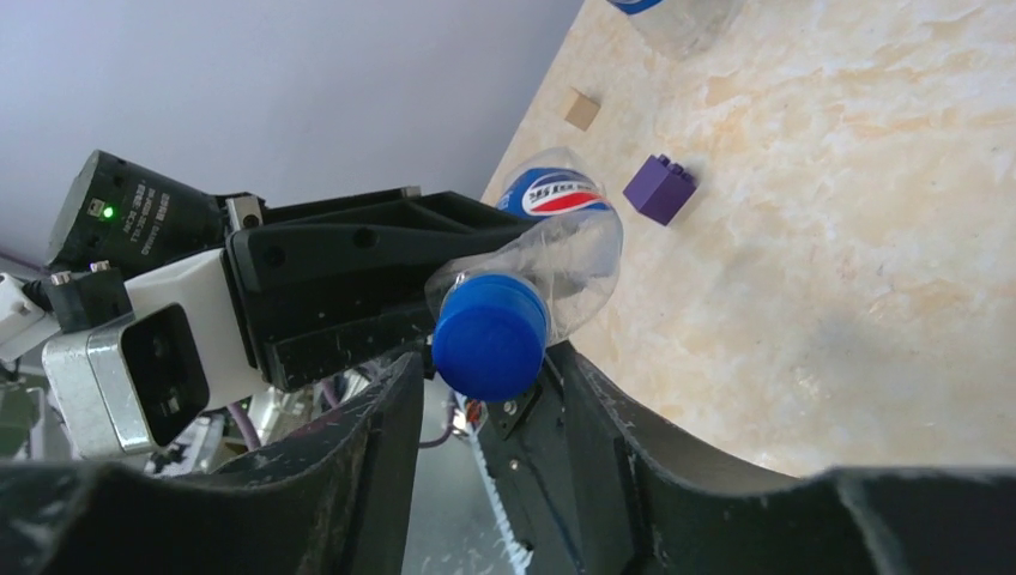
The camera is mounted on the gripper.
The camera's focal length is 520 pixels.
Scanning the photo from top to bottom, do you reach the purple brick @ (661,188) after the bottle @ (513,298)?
no

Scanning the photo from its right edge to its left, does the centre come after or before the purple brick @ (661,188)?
after

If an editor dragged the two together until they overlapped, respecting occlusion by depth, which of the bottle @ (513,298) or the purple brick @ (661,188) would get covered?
the purple brick

